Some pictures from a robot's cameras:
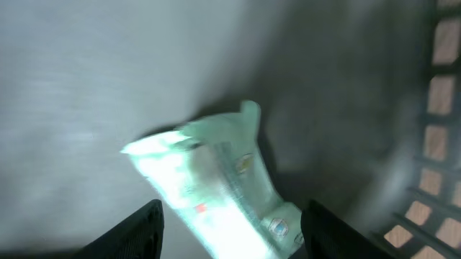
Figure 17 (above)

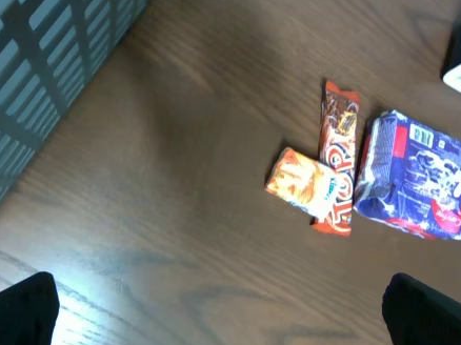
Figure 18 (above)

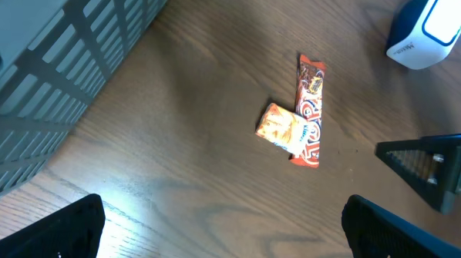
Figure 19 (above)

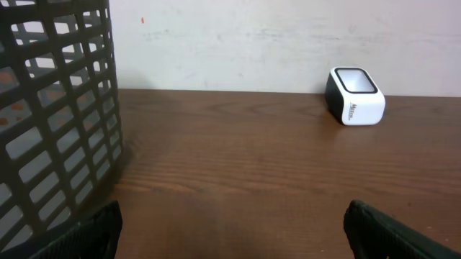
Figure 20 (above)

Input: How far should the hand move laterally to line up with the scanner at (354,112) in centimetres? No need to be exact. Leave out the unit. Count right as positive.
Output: 24
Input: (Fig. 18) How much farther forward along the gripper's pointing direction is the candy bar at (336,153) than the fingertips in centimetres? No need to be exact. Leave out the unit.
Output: 30
